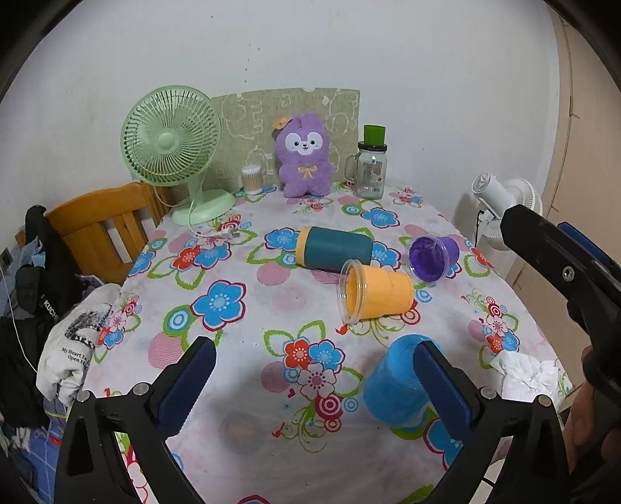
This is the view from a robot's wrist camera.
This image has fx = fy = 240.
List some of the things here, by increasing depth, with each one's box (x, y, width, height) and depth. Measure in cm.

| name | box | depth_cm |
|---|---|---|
| blue plastic cup | [362, 334, 71, 93] | 16.4 |
| orange plastic cup | [338, 259, 76, 65] | 24.9 |
| green desk fan | [121, 86, 114, 139] | 33.6 |
| teal cylindrical container | [295, 226, 78, 47] | 34.0 |
| purple plastic cup | [408, 235, 52, 48] | 36.8 |
| purple plush toy | [276, 113, 59, 85] | 52.1 |
| glass mason jar mug | [344, 142, 43, 57] | 52.7 |
| cotton swab container | [241, 165, 23, 30] | 58.7 |

